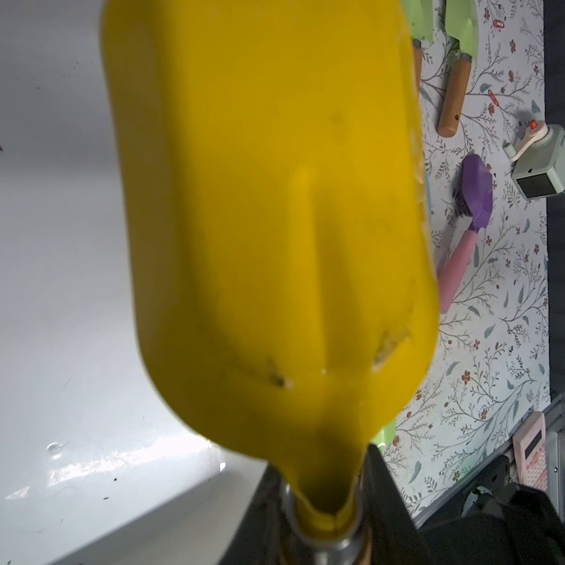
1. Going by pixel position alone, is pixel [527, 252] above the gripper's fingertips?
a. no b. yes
b.
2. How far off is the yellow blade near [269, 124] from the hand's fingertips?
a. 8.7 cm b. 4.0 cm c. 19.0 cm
a.
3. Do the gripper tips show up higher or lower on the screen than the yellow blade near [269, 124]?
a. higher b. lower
b.
